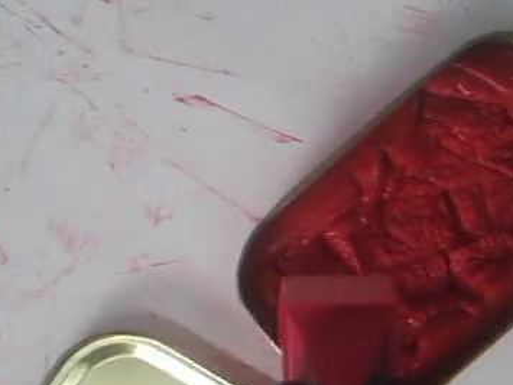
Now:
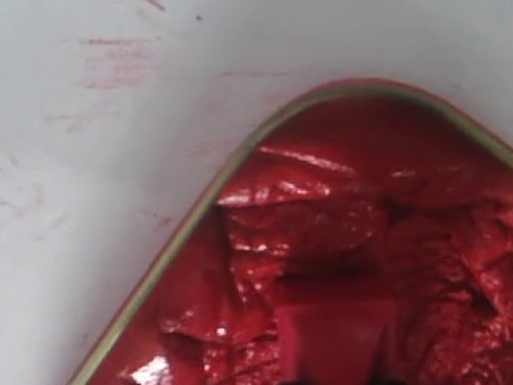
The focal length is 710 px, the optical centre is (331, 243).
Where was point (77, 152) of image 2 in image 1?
[382, 62]
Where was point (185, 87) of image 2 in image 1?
[449, 44]
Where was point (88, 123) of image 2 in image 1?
[393, 49]
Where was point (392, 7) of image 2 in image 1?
out of view
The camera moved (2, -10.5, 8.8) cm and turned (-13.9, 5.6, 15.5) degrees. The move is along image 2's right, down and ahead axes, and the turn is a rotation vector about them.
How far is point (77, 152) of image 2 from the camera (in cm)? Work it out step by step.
Match in image 1: (382, 62)
Lens distortion: small
Without the rotation = (382, 62) rotated by (13.9, -5.6, -15.5) degrees = (234, -134)
Shift in y = -134 - 152 = -286 px
Pixels from centre = -134 - 243 = -377 px
Depth = (focal length * move down - pixels from centre * move ahead) / shift = (710 * (-10.5) - (-377) * 8.8) / (-286) = (-7455 - (-3317.6)) / (-286) = -4137.4 / (-286) = 14.5 cm
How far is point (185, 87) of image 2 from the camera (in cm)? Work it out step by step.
Match in image 1: (449, 44)
Lens distortion: small
Without the rotation = (449, 44) rotated by (13.9, -5.6, -15.5) degrees = (300, -173)
Shift in y = -173 - 87 = -260 px
Pixels from centre = -173 - 243 = -416 px
Depth = (focal length * move down - pixels from centre * move ahead) / shift = (710 * (-10.5) - (-416) * 8.8) / (-260) = (-7455 - (-3660.8)) / (-260) = -3794.2 / (-260) = 14.6 cm
